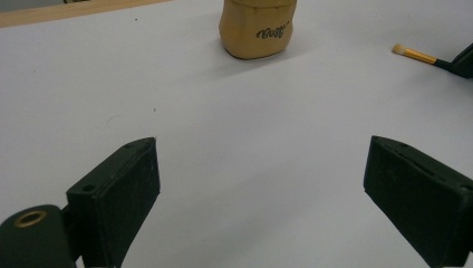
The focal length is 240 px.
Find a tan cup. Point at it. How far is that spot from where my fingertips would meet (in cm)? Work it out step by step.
Where the fingertips would meet: at (257, 150), depth ≈ 11.4 cm
Tan cup: at (254, 26), depth ≈ 24.5 cm
Forward = object depth - fingertip depth = 24.5 - 11.4 = 13.1 cm
Right of the fingertips ≈ 0.9 cm
Down from the fingertips ≈ -11.7 cm
Total distance = √(forward² + right² + down²) = √(13.1² + 0.9² + (-11.7)²) = 17.6 cm
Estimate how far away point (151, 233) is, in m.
0.157
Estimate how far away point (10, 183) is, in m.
0.174
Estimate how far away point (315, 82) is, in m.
0.261
